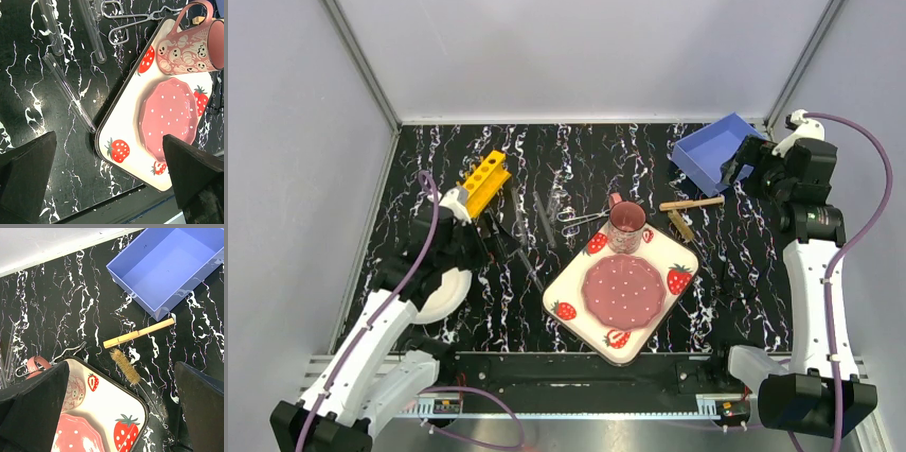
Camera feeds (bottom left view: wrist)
Input: how far is the wooden clamp located at (137, 334) off the gripper centerline, left or right? No need to be exact.
Output: 4 centimeters to the right
Input: How far should the end effector advance along its axis to be level with the bristle brush located at (125, 365)? No need to be exact.
Output: 15 centimeters
Input: What forward advance puts the fingertips level with the blue bin located at (169, 274)? No need to be exact.
Output: 34 centimeters
